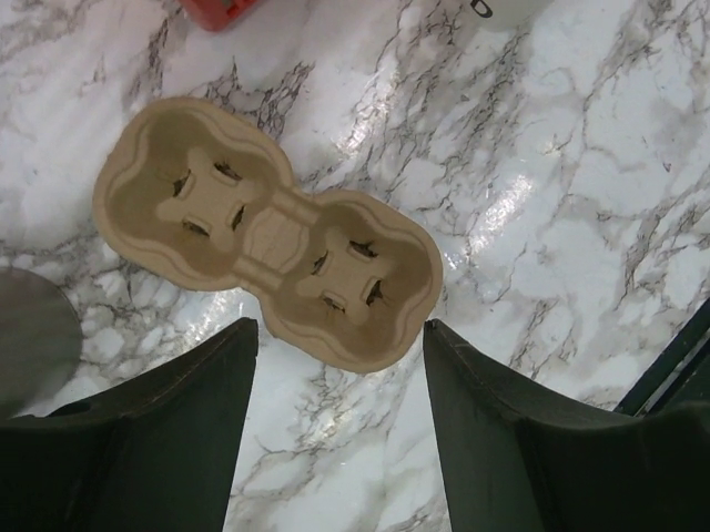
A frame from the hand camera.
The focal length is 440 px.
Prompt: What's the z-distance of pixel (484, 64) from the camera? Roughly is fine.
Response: Somewhere near 336 millimeters.

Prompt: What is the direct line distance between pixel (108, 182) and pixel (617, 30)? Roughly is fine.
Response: About 393 millimeters.

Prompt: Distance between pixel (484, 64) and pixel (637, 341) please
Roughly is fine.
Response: I'd say 267 millimeters.

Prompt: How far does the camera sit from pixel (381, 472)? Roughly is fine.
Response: Approximately 357 millimeters.

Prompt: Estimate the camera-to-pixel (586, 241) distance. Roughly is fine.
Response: Looks like 358 millimeters.

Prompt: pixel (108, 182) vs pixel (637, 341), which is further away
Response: Probably pixel (637, 341).

